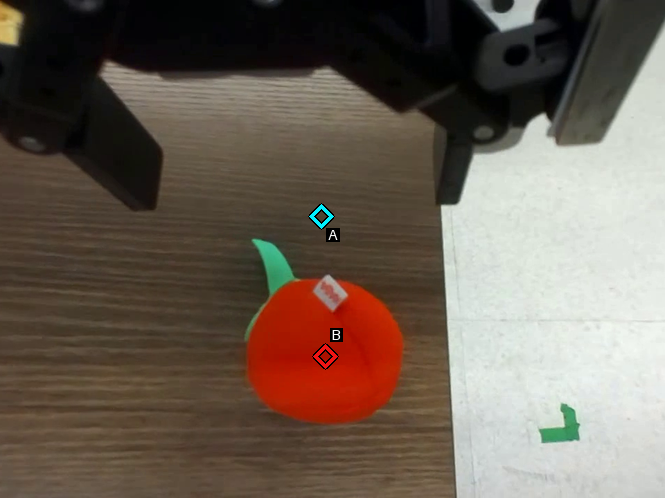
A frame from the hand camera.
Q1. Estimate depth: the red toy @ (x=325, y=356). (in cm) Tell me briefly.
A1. Roughly 15.7 cm from the viewpoint.

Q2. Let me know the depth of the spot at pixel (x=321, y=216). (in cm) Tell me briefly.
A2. About 22.0 cm.

